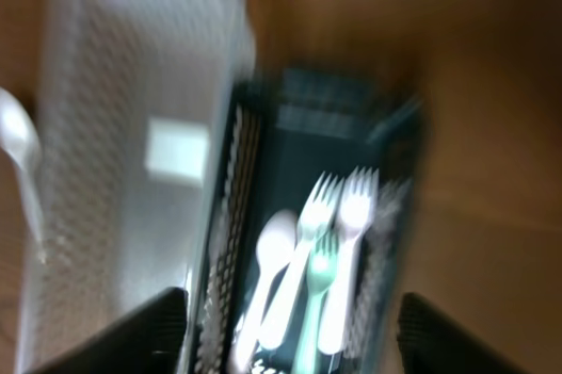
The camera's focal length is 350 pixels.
Measured at the fingertips, my distance to the pale green plastic fork seen at (320, 279) is 0.203 metres.
The off-center distance of the tray seen at (231, 182) from the gripper centerline is 0.043 metres to the left.
Counting only the direction the gripper points, the bin seen at (123, 160) is ahead of the jaw tips by 0.230 metres.
Centering the tool tip on the bin seen at (123, 160) calls for a sideways translation of 0.158 metres to the left.
From the hand's current position, the spoon seen at (271, 250) is to the left.
Ignoring sideways offset, the tray seen at (231, 182) is ahead of the fingertips along the approach axis by 0.154 metres.
